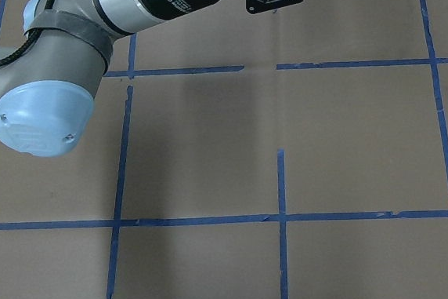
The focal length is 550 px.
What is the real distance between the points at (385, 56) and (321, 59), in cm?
10.3
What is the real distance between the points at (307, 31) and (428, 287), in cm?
42.3
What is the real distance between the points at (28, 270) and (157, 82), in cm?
32.9
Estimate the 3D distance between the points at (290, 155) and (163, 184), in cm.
19.4
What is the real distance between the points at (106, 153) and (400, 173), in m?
0.444
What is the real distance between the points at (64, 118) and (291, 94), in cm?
44.7
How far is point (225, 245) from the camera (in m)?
0.775
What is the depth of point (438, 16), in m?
0.904
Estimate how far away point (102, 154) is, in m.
0.839
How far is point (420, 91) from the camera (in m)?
0.856
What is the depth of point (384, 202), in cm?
78.8
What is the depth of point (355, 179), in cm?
80.4
